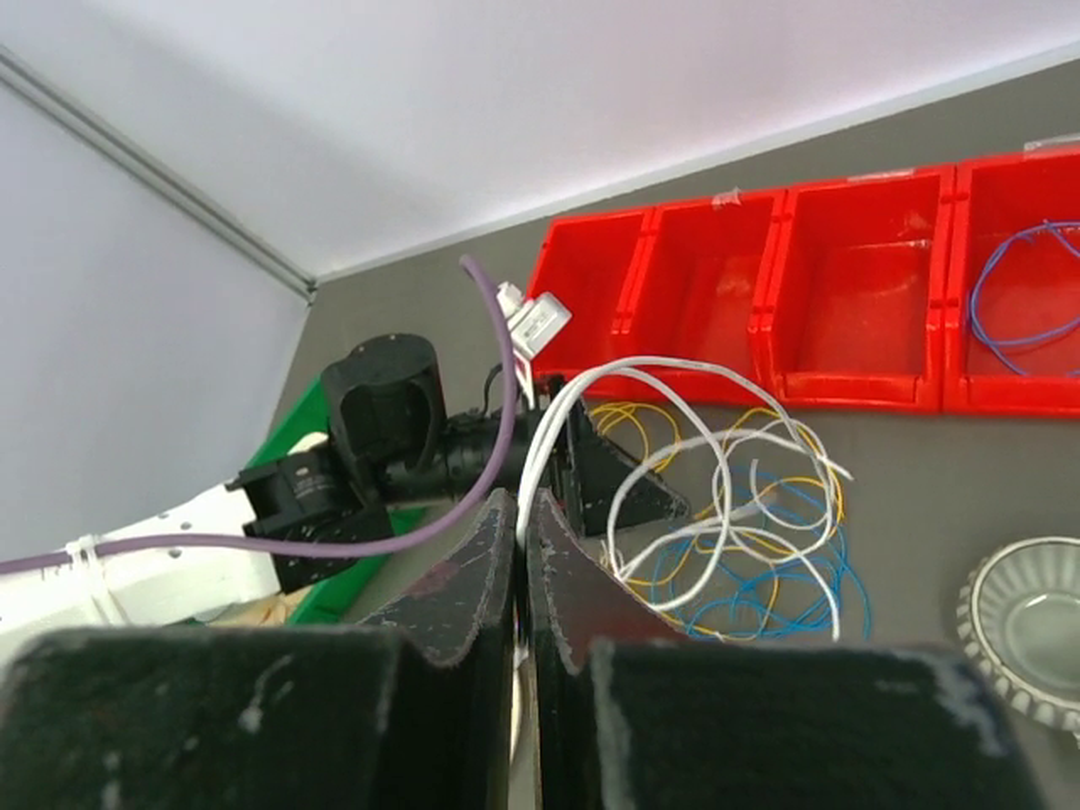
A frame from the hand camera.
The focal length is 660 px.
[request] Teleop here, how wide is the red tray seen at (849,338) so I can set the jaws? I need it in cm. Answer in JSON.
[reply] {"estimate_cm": 11.9}
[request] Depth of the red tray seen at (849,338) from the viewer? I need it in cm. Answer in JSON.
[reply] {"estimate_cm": 54.4}
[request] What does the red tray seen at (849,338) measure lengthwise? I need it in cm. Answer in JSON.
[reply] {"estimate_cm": 18.0}
